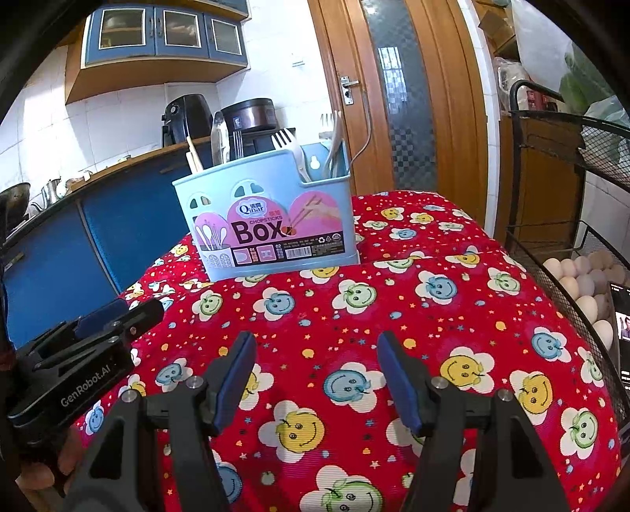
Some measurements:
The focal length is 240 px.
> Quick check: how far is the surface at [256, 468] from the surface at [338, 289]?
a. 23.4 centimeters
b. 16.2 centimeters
b
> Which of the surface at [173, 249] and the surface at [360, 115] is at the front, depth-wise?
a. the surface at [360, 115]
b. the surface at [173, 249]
b
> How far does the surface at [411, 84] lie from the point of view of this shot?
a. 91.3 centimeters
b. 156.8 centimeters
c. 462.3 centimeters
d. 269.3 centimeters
a
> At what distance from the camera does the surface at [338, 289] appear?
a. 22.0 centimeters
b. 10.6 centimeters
a
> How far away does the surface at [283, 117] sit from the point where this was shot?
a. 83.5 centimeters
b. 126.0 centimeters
b
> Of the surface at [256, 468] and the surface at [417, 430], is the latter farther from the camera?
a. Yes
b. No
b
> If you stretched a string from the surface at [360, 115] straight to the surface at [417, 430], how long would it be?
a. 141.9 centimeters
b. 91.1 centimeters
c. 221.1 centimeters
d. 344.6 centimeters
a
